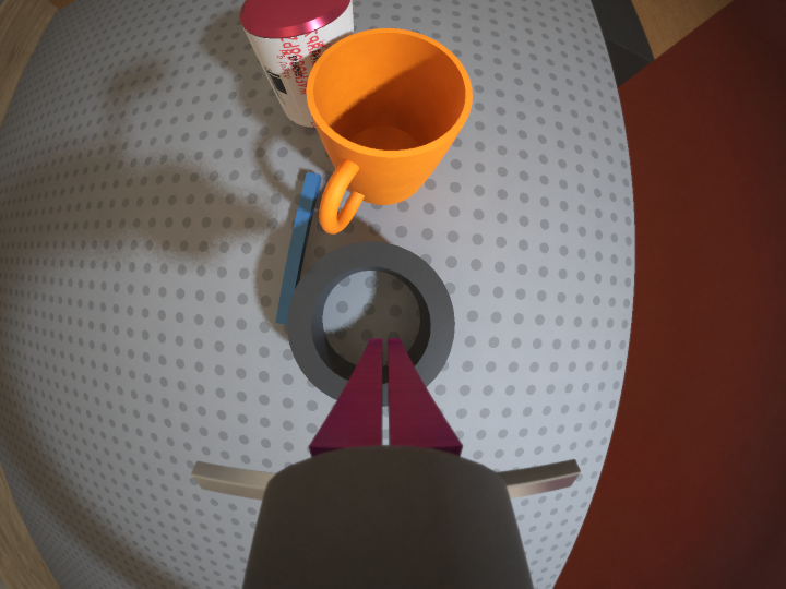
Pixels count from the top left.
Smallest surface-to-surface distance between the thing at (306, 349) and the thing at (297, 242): 0.007 meters
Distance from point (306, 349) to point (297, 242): 0.083 meters
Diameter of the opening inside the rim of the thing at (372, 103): 0.076 meters
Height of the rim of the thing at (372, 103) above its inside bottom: 0.108 meters
